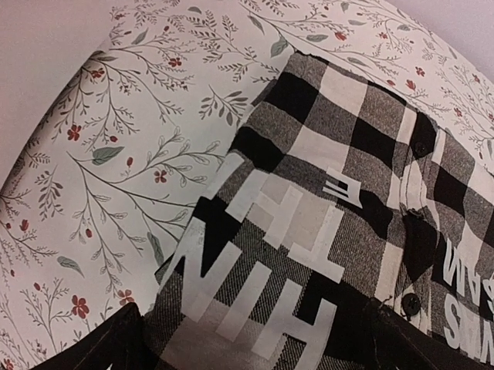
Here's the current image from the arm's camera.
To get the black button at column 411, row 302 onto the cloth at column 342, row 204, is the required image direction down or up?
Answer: up
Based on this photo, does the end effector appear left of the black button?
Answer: yes
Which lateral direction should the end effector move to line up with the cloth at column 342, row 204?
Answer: right
